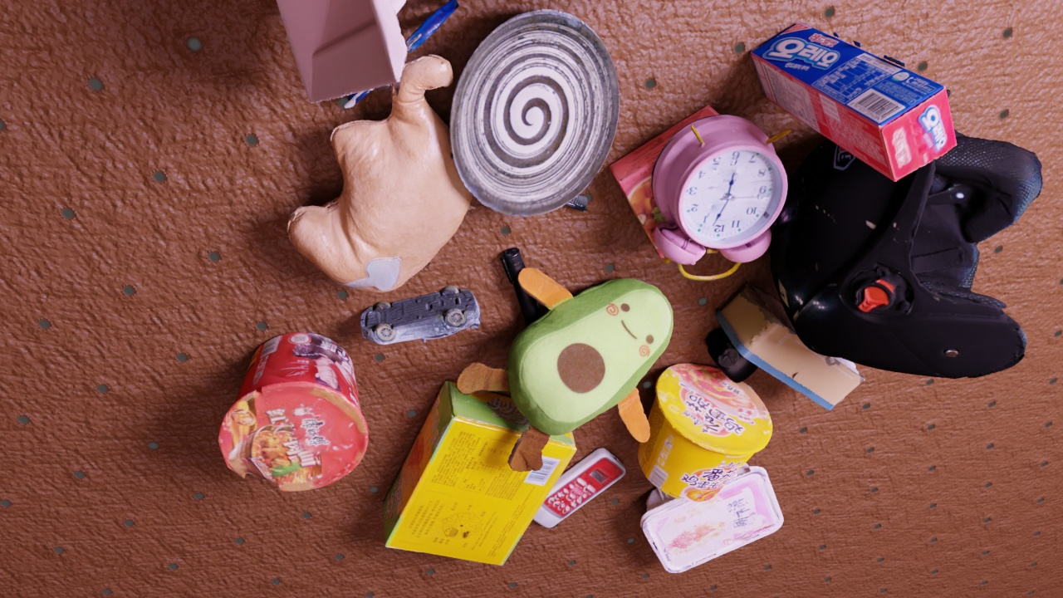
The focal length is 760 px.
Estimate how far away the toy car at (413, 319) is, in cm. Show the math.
Edges: (361, 331), (479, 304)
True size ≈ 12.2 cm
Apparent size = √((479 − 361)² + (331 − 304)²) = 121 px
Distance from the camera = focal length × true size / apparent size = 760 × 12.2 / 121 = 76.6 cm
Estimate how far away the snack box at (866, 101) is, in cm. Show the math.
Edges: (769, 39), (947, 152)
True size ≈ 17.6 cm
Apparent size = √((947 − 769)² + (152 − 39)²) = 211 px
Distance from the camera = focal length × true size / apparent size = 760 × 17.6 / 211 = 63.4 cm
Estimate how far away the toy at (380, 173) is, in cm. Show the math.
Edges: (452, 70), (292, 244)
True size ≈ 20.9 cm
Apparent size = √((452 − 292)² + (244 − 70)²) = 236 px
Distance from the camera = focal length × true size / apparent size = 760 × 20.9 / 236 = 67.3 cm
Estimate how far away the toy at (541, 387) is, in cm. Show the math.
Edges: (461, 372), (649, 371)
True size ≈ 19.5 cm
Apparent size = √((649 − 461)² + (372 − 371)²) = 188 px
Distance from the camera = focal length × true size / apparent size = 760 × 19.5 / 188 = 78.8 cm
